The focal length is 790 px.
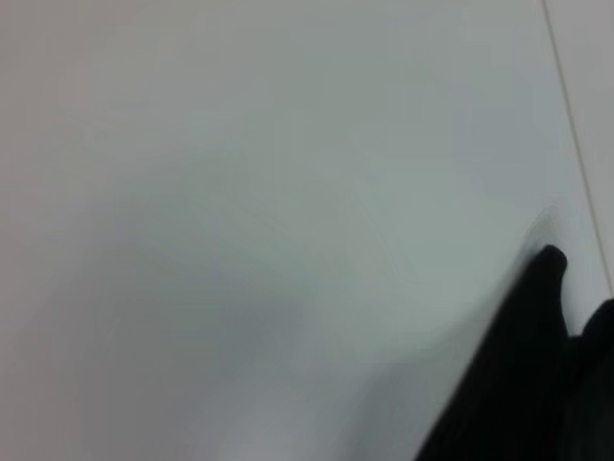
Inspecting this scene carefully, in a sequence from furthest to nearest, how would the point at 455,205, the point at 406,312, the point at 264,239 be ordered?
the point at 455,205, the point at 406,312, the point at 264,239

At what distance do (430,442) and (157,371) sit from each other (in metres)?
0.12

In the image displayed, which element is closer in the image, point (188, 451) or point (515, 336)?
point (188, 451)

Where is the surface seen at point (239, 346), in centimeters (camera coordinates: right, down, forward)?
(-1.5, 2.6, 17.7)

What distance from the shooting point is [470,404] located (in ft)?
0.90

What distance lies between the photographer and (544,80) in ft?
1.22

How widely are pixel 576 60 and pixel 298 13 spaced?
0.25 m

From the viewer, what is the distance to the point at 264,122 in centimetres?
19.4

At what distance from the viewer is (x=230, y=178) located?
181 mm

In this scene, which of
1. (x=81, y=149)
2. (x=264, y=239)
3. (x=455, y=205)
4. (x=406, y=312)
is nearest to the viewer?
(x=81, y=149)

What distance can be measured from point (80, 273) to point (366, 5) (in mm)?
137

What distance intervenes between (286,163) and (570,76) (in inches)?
9.84

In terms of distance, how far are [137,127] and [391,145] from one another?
0.346ft

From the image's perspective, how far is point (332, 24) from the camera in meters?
0.23

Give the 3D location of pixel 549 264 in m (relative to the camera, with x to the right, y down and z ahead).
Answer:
(0.105, 0.015, 0.347)

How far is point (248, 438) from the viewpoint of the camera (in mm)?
176

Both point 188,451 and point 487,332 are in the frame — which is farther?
point 487,332

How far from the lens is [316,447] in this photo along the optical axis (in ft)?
0.65

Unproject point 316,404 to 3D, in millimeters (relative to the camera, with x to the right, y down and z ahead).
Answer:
(2, 44, 199)

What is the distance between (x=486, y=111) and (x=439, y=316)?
9.4 cm

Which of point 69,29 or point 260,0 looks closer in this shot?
point 69,29

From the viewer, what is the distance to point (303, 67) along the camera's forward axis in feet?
0.69

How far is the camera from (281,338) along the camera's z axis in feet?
0.62
